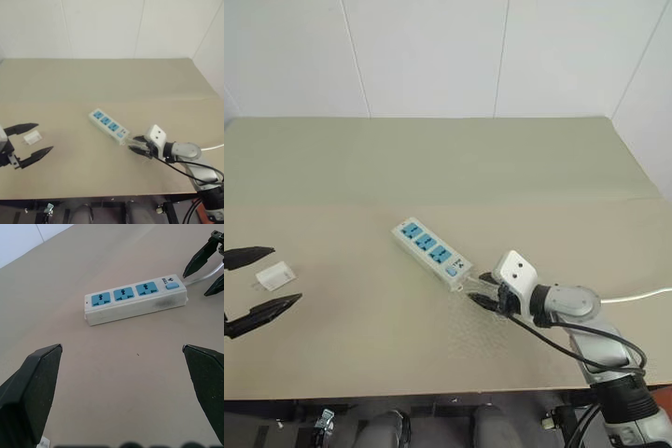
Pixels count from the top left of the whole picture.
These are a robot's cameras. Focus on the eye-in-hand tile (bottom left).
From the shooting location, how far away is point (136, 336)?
29.4 centimetres

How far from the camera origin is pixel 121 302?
312 millimetres

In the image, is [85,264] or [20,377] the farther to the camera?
[85,264]

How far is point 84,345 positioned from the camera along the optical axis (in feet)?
0.987

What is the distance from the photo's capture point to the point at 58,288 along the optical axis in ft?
1.424

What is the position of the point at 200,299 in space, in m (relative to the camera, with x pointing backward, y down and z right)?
(-0.320, -0.062, 0.150)

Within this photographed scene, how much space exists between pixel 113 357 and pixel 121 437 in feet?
0.355

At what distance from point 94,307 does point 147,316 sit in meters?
0.091

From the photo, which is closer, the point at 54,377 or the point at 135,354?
the point at 54,377

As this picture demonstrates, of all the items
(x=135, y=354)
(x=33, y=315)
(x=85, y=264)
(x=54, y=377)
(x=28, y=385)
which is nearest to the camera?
(x=28, y=385)

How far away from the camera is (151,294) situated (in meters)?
0.308

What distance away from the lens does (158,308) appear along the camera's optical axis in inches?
12.54

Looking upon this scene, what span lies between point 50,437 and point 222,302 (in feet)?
1.045

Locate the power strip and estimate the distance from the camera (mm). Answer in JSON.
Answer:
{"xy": [135, 301], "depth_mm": 310}

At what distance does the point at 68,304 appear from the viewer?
0.387 m

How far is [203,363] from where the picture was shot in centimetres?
8.5

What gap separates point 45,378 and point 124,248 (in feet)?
1.678

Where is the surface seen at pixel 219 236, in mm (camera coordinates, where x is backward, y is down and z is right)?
(-299, -159, 170)
